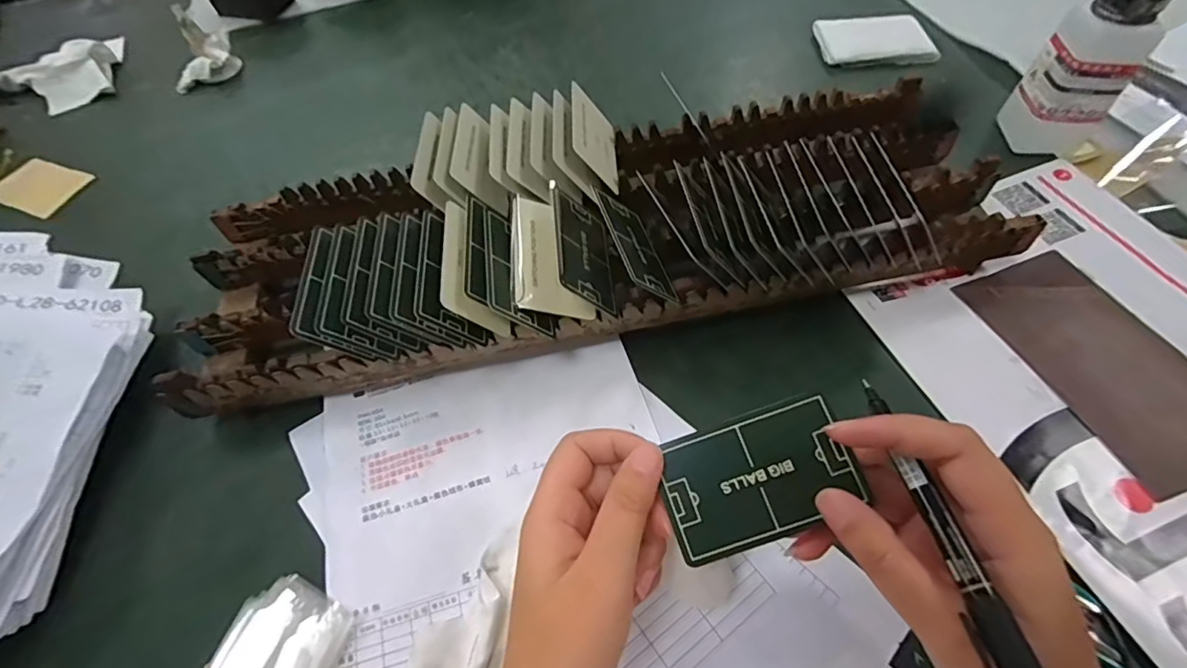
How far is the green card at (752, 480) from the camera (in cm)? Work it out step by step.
Edge pixels: (668, 515), (850, 449)
True span ≈ 8.6 cm
Apparent span = sqrt((850 - 668)^2 + (515 - 449)^2) = 194 px
Focal length ≈ 530 px
Distance = focal length * true span / apparent span = 530 * 8.6 / 194 = 23.5 cm
